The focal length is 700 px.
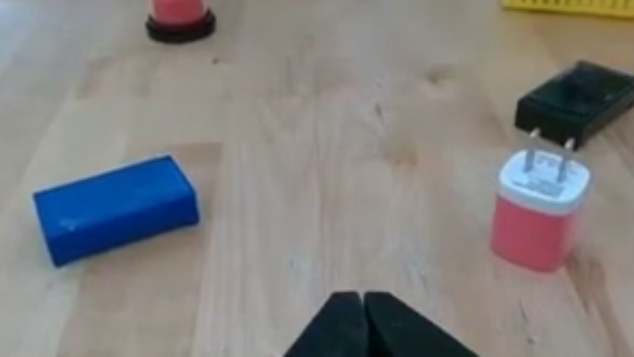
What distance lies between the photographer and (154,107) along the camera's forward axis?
14.90 inches

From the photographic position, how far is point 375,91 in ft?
1.272

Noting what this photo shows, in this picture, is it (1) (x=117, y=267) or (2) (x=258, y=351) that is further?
(1) (x=117, y=267)

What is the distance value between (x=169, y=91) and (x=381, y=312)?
31.6 centimetres

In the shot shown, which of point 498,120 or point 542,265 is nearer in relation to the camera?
point 542,265

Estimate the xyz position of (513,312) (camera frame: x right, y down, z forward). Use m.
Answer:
(0.070, 0.048, 0.252)

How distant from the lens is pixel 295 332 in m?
0.246

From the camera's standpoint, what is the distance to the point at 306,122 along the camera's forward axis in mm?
363

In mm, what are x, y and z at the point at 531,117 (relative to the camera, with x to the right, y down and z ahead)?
(104, -29, 347)

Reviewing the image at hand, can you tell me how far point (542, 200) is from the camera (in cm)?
25.4

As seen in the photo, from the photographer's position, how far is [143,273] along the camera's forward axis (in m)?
0.271

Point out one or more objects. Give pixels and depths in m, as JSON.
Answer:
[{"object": "black block", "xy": [578, 98], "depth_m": 0.345}, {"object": "blue rectangular block", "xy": [117, 204], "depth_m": 0.281}]

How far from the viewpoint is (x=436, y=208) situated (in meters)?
0.302

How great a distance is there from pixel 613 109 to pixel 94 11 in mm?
344

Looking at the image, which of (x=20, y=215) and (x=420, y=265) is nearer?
(x=420, y=265)

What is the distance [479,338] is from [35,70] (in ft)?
1.020

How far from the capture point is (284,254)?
0.917 feet

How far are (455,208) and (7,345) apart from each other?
18.5 cm
